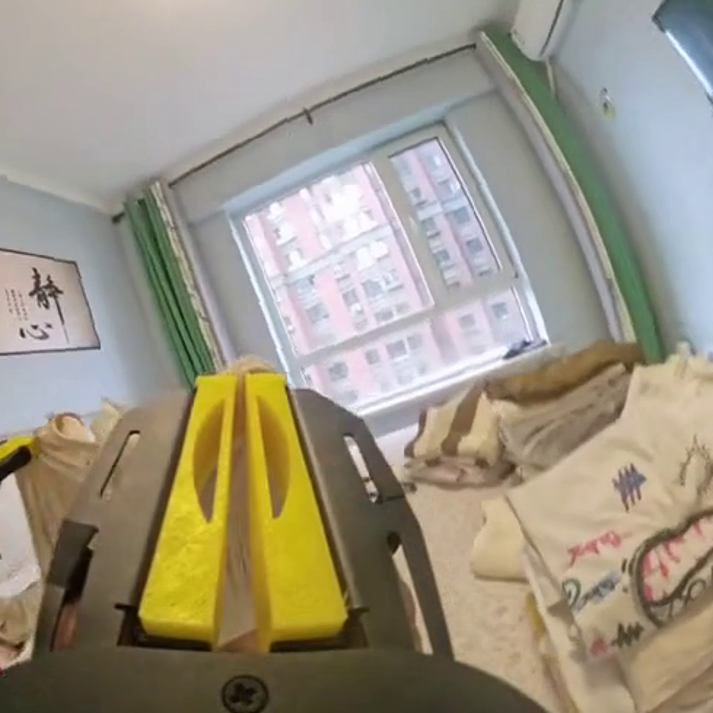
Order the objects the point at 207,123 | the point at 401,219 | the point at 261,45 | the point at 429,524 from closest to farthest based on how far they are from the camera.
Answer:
the point at 429,524, the point at 261,45, the point at 207,123, the point at 401,219

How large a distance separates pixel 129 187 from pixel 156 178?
27.6 cm

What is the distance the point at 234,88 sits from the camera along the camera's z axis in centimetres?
261.4

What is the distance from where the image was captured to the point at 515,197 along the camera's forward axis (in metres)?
3.240

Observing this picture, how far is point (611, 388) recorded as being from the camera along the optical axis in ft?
3.374

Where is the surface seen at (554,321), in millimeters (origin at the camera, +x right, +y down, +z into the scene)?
(1644, -294, 3276)

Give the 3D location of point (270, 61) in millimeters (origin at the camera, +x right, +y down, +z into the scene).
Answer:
(-488, -2125, 2514)

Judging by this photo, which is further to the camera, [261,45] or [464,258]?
[464,258]

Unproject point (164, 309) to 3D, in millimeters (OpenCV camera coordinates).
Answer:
(-1629, -422, 3248)

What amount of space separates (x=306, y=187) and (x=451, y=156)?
51.03 inches

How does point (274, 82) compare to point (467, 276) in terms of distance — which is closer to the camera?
point (274, 82)

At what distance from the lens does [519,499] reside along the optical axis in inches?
26.33

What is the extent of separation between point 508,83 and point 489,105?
0.278 metres

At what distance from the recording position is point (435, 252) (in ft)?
11.485

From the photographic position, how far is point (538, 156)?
10.294 ft

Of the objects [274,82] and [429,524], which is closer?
[429,524]

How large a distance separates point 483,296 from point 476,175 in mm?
1022

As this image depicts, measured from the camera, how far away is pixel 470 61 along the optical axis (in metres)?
3.072

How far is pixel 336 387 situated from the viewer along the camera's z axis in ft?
11.642

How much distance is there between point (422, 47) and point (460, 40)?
353 millimetres

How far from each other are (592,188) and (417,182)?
4.773 feet

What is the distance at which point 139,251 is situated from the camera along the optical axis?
10.637ft

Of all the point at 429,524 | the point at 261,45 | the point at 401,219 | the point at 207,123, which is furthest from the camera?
the point at 401,219
